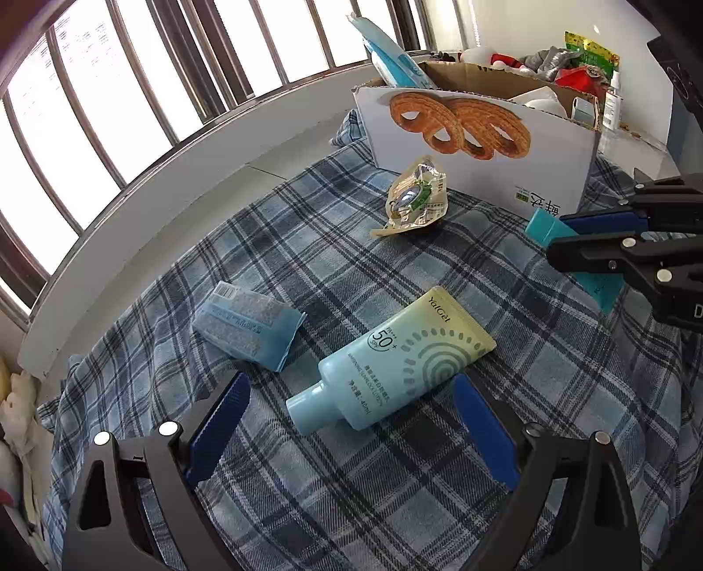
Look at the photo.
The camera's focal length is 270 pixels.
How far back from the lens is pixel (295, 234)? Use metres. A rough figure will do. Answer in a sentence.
The distance from the camera to pixel (295, 234) is 0.23 m.
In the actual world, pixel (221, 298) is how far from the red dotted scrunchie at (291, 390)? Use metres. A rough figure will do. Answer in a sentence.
The camera can't see the red dotted scrunchie from here.
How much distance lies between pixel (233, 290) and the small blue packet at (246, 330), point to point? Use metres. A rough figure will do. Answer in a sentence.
The distance of pixel (233, 290) from the small blue packet at (246, 330) is about 0.04 m.
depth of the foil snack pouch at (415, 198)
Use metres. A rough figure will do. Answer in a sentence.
Relative to the camera, the foil snack pouch at (415, 198) sits at a depth of 0.18 m.
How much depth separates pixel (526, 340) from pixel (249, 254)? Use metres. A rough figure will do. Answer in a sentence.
Taking pixel (526, 340) as the reference, pixel (249, 254) is farther away by 0.11 m.
